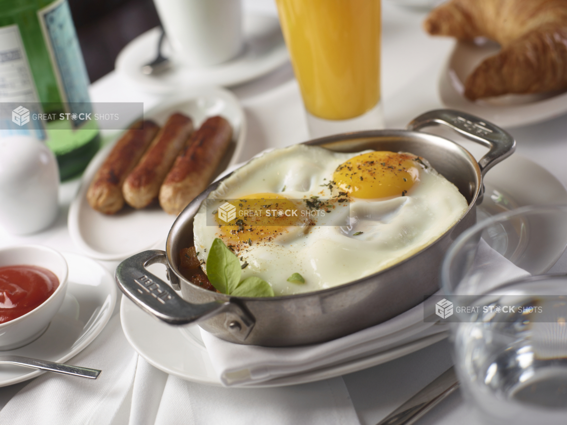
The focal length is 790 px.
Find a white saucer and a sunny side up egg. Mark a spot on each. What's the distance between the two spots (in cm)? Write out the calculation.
White saucer: at (149, 218), depth: about 56.2 cm
Sunny side up egg: at (343, 219), depth: about 43.4 cm
Difference across the image: about 12.8 cm
Depth difference = 56.2 - 43.4 = 12.8 cm
Total distance = sqrt(difference across the image^2 + depth difference^2) = sqrt(12.8^2 + 12.8^2) = 18.1 cm
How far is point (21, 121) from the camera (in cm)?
58.5
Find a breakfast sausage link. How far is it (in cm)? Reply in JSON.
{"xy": [196, 165], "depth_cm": 55.6}
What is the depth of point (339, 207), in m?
0.440
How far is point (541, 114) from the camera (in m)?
0.536
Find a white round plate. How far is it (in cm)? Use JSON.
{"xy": [197, 360], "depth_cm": 39.5}
